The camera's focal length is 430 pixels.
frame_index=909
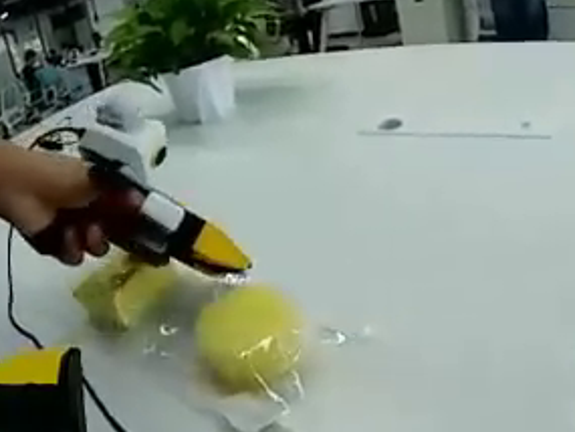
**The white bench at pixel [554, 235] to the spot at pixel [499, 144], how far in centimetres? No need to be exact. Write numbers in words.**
Twenty-one centimetres

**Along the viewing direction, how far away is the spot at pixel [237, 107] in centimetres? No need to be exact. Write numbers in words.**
Ninety-four centimetres

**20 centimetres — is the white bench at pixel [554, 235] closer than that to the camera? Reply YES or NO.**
NO

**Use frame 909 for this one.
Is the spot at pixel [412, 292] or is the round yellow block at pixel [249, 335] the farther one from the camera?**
The spot at pixel [412, 292]

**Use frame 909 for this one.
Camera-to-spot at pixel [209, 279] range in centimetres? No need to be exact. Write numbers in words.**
Forty-three centimetres

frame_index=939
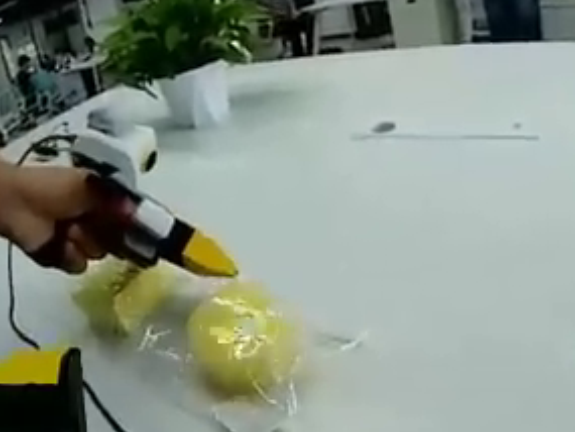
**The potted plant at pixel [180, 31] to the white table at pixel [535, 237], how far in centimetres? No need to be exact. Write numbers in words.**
Seventy-two centimetres

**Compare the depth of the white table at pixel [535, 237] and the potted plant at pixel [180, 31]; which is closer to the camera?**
The white table

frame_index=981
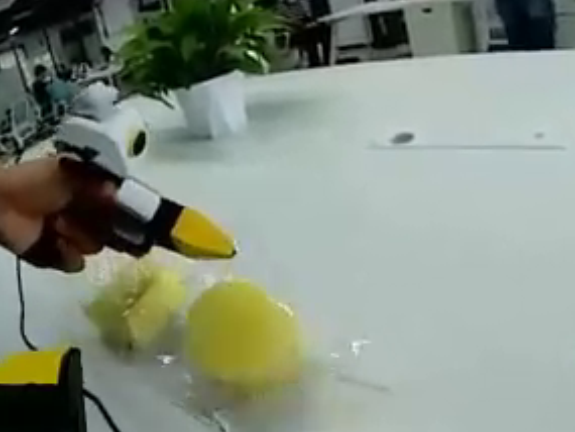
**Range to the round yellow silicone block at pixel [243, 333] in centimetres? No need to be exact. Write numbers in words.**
Thirty centimetres

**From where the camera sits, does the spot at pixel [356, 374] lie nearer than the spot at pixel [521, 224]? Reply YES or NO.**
YES

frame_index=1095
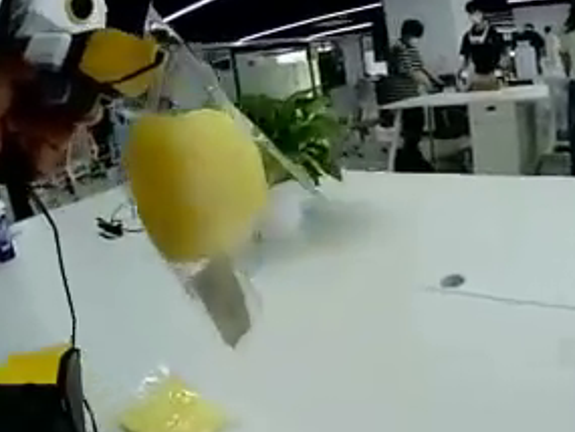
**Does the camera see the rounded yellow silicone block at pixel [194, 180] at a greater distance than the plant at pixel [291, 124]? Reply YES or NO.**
NO

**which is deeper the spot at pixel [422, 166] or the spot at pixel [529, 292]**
The spot at pixel [422, 166]

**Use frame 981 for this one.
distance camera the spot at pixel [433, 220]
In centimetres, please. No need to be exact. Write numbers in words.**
Forty-three centimetres

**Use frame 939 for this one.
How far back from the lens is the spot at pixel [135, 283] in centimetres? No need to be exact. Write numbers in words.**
Thirty-nine centimetres

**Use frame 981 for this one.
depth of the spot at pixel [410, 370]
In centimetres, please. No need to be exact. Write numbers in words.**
Twenty-eight centimetres

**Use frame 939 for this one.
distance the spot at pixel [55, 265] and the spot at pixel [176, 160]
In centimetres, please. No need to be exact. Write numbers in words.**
Forty-five centimetres

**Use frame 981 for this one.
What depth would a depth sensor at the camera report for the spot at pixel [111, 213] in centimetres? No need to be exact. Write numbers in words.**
Thirty-one centimetres

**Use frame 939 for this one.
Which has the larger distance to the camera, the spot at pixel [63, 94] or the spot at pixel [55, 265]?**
The spot at pixel [63, 94]

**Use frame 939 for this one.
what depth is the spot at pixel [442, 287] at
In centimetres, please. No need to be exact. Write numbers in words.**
Thirty-four centimetres

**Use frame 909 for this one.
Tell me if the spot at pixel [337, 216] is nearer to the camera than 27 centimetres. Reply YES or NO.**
NO

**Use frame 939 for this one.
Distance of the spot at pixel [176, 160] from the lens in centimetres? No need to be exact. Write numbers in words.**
Seventy-seven centimetres

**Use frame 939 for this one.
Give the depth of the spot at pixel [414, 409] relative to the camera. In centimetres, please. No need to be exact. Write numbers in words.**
Twenty-five centimetres

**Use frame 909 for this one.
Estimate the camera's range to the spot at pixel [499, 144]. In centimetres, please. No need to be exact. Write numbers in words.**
Fifty-one centimetres

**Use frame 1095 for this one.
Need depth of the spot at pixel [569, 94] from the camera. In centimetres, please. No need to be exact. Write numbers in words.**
Two hundred eighteen centimetres

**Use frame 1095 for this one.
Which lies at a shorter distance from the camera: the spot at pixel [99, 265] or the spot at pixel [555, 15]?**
The spot at pixel [99, 265]

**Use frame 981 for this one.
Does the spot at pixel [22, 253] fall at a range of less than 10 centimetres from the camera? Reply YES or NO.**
NO

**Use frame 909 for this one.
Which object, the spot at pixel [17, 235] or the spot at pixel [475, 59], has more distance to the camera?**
The spot at pixel [475, 59]

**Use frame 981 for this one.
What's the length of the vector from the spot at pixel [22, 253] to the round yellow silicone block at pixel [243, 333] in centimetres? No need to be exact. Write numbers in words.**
Twenty centimetres

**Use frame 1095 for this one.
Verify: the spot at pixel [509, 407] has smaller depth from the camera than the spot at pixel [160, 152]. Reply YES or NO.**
NO

